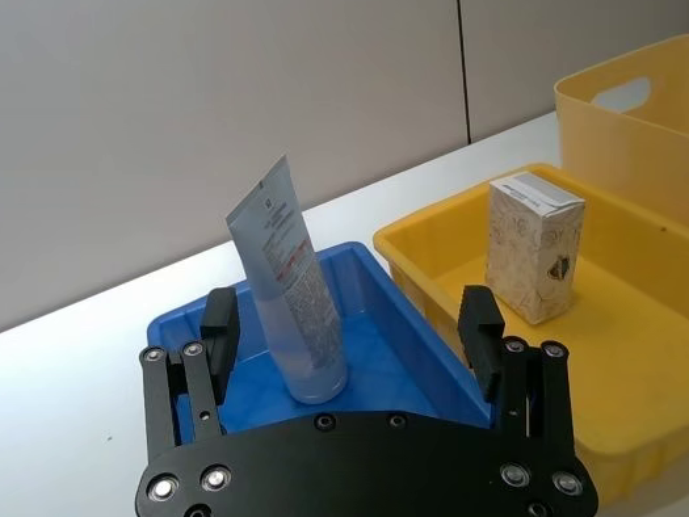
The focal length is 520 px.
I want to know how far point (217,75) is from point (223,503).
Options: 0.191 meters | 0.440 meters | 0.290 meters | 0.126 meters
0.440 meters
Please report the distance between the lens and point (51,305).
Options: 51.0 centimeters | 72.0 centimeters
51.0 centimeters
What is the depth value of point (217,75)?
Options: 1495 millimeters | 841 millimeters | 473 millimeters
473 millimeters
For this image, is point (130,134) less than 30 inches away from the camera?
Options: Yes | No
Yes
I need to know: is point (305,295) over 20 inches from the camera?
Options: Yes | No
No
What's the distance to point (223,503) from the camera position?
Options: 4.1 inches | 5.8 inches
4.1 inches
